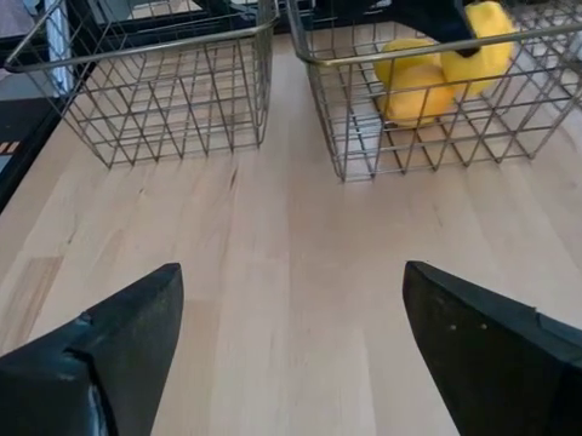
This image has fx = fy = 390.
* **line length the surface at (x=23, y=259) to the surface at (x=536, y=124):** 46.3 centimeters
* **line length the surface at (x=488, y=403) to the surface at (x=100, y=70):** 59.2 centimeters
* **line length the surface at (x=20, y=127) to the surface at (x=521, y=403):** 54.9 centimeters
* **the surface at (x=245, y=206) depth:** 33.4 centimeters
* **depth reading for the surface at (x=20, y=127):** 45.1 centimeters
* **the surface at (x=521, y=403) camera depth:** 6.9 centimeters
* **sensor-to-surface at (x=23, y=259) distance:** 31.3 centimeters
